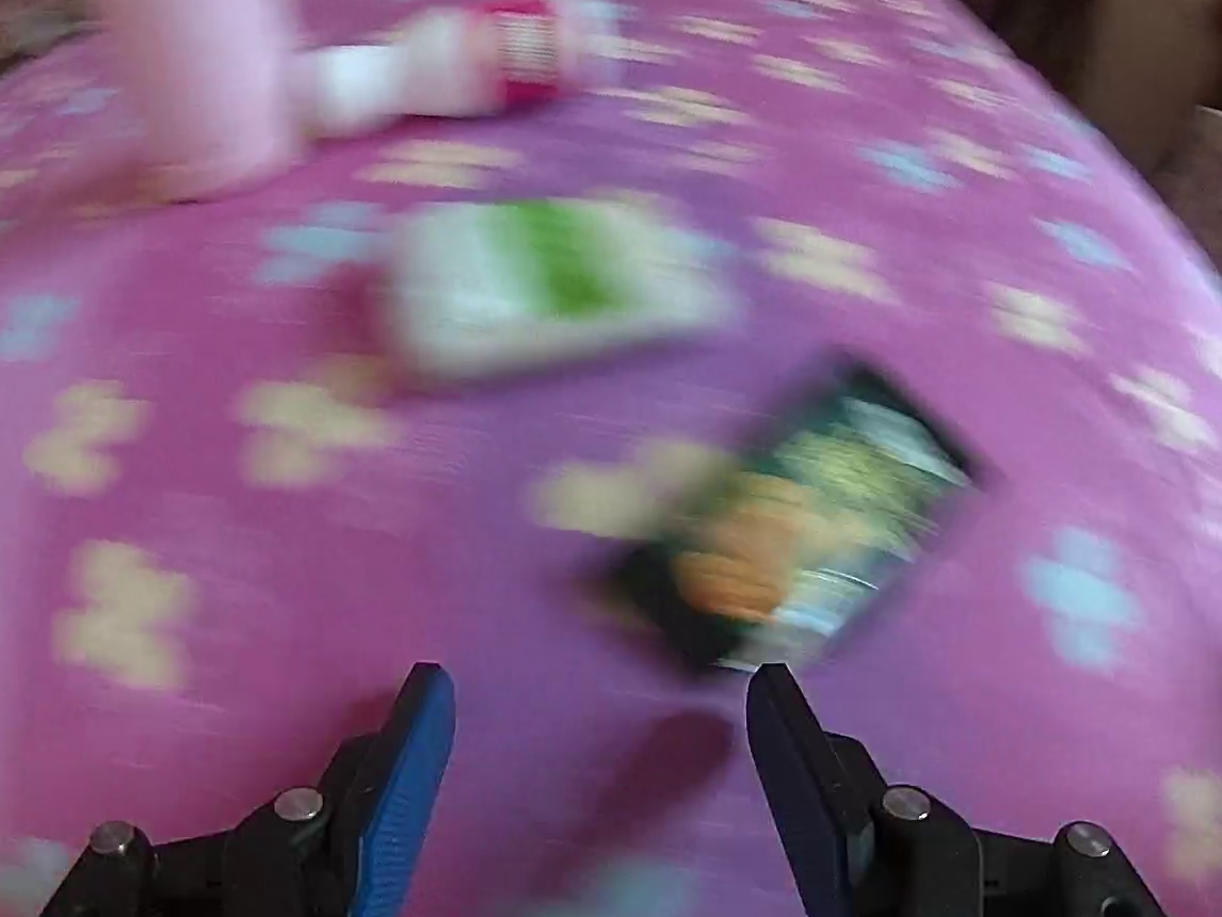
(1) To push the pink flask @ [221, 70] off the farther of the photo's left and right edges, which side of it do I poke, right or left?
a) left
b) right
Solution: a
(2) Someone sees this photo directly on a screen. Which half, left or right, should they look at to find the pink flask?
a) left
b) right
Solution: a
(3) With y measured upward from the image's bottom edge, which of the pink flask or the dark snack wrapper comes first when sorting by y ascending?
a) the dark snack wrapper
b) the pink flask
Solution: a
(4) Reading the image from its top edge downward, does the dark snack wrapper come before the pink flask?
a) yes
b) no
Solution: b
